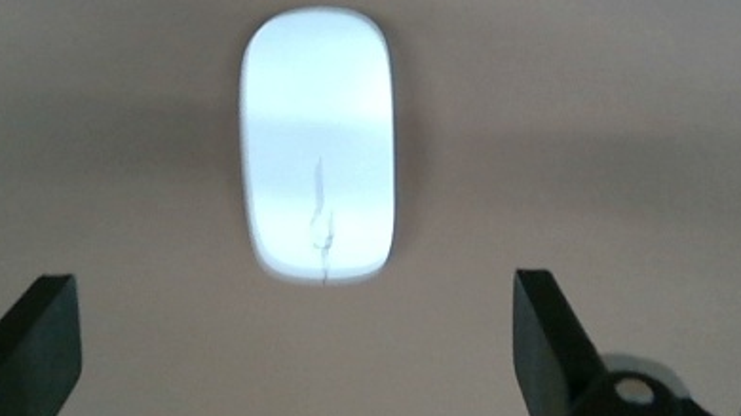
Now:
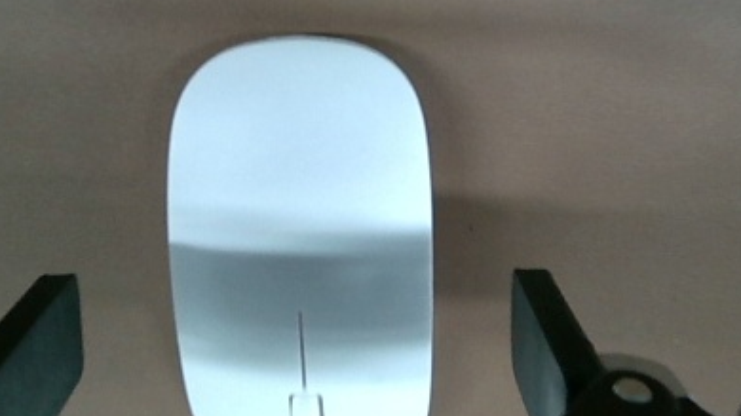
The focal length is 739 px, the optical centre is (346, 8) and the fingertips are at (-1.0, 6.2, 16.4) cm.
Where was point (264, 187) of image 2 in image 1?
[297, 95]
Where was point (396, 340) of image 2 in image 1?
[372, 190]
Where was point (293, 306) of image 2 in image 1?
[314, 164]
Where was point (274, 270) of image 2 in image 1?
[303, 144]
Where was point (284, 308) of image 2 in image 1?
[308, 166]
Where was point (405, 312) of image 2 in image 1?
[377, 174]
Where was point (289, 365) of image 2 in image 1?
[311, 199]
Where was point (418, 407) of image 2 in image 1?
[386, 231]
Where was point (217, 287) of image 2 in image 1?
[270, 153]
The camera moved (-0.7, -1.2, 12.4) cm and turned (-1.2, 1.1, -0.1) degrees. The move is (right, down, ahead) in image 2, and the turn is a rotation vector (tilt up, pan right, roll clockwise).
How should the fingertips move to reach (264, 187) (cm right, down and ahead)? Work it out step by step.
Same point in image 1: (297, 95)
Lens distortion: small
Corrected for the turn = (297, 95) rotated by (1.2, -1.1, 0.1) degrees = (283, 79)
Disparity in y = 79 - 187 = -108 px
Pixels from centre = 79 - 8 = 71 px
Depth = (focal length × move down - pixels from centre × move ahead) / disparity = (739 × (-1.2) - 71 × 12.4) / (-108) = (-886.8 - 880.4) / (-108) = -1767.2 / (-108) = 16.4 cm
Right of the camera = (x - centre x) × depth / focal length = (264 - 346) × 16.4 / 739 = -1.8 cm
Down from the camera = (y - centre y) × depth / focal length = (187 - 8) × 16.4 / 739 = 4.0 cm
Offset = (right, down, depth) - fingertips = (-1.8, 4.0, 16.4) - (-1.0, 6.2, 16.4) = (-0.8, -2.2, 0.0) cm
Is that point where the fingertips would close? no
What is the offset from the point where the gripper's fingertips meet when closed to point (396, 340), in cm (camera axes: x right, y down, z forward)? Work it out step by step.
Same point in image 1: (372, 190)
Lens distortion: small
Corrected for the turn = (372, 190) rotated by (1.2, -1.1, 0.1) degrees = (357, 174)
Disparity in y = 174 - 340 = -166 px
Pixels from centre = 174 - 8 = 166 px
Depth = (focal length × move down - pixels from centre × move ahead) / disparity = (739 × (-1.2) - 166 × 12.4) / (-166) = (-886.8 - 2058.4) / (-166) = -2945.2 / (-166) = 17.7 cm
Right of the camera = (x - centre x) × depth / focal length = (396 - 346) × 17.7 / 739 = 1.2 cm
Down from the camera = (y - centre y) × depth / focal length = (340 - 8) × 17.7 / 739 = 8.0 cm
Offset = (right, down, depth) - fingertips = (1.2, 8.0, 17.7) - (-1.0, 6.2, 16.4) = (2.2, 1.8, 1.3) cm
Is that point where the fingertips would close? no
